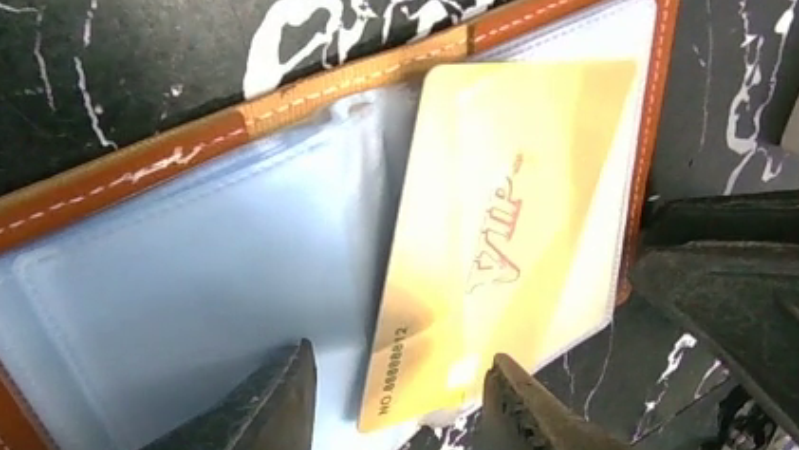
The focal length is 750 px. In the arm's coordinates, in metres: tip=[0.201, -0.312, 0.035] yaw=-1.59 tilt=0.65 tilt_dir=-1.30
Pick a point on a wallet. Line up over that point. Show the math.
Wallet: at (86, 310)
Going straight down, the gripper lands at: (379, 345)
Error right in the image ~ -0.050 m
Error up in the image ~ 0.032 m
Image right, in the arm's axes = (cos(yaw), sin(yaw)) = (cos(-1.59), sin(-1.59)) = (-0.019, -1.000)
Image up, in the arm's axes = (-sin(yaw), cos(yaw)) = (1.000, -0.019)
Move = error right * image right + error up * image up = -0.050 * (-0.019, -1.000) + 0.032 * (1.000, -0.019) = (0.033, 0.049) m
New position = tip + move = (0.201, -0.312) + (0.033, 0.049) = (0.234, -0.263) m
Distance to move = sqrt(0.033**2 + 0.049**2) = 0.059 m
Lined up before moving (within 0.02 m)? 0.059 >= 0.02, so no
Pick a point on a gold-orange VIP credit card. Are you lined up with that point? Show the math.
Gold-orange VIP credit card: at (503, 261)
Going straight down, the gripper lands at: (379, 345)
Error right in the image ~ 0.034 m
Error up in the image ~ 0.006 m
Image right, in the arm's axes = (cos(yaw), sin(yaw)) = (cos(-1.59), sin(-1.59)) = (-0.019, -1.000)
Image up, in the arm's axes = (-sin(yaw), cos(yaw)) = (1.000, -0.019)
Move = error right * image right + error up * image up = 0.034 * (-0.019, -1.000) + 0.006 * (1.000, -0.019) = (0.005, -0.034) m
New position = tip + move = (0.201, -0.312) + (0.005, -0.034) = (0.206, -0.346) m
Distance to move = sqrt(0.005**2 + (-0.034)**2) = 0.034 m
Lined up (within 0.02 m)? 0.034 >= 0.02, so no
